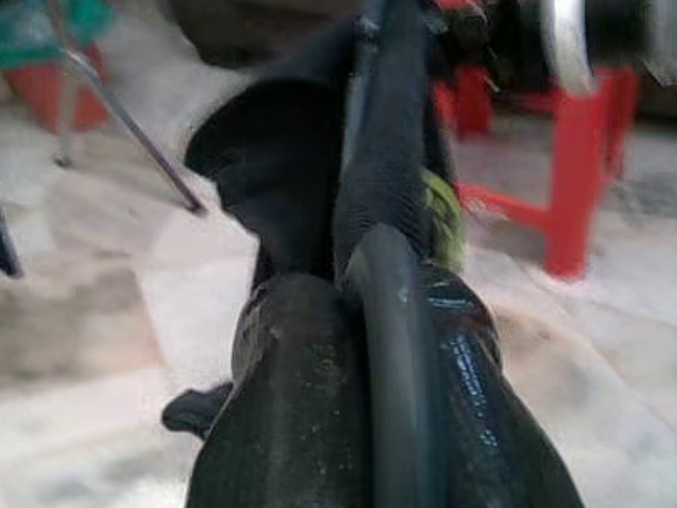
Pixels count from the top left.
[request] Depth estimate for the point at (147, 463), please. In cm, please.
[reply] 99.1 centimetres
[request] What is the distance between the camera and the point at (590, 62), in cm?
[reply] 32.7 centimetres
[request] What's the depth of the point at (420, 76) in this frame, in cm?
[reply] 21.4 centimetres
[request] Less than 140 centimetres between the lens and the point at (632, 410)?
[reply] yes
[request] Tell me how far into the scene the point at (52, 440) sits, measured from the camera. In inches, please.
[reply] 40.6 inches
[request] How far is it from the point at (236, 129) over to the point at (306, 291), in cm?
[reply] 18.7 centimetres
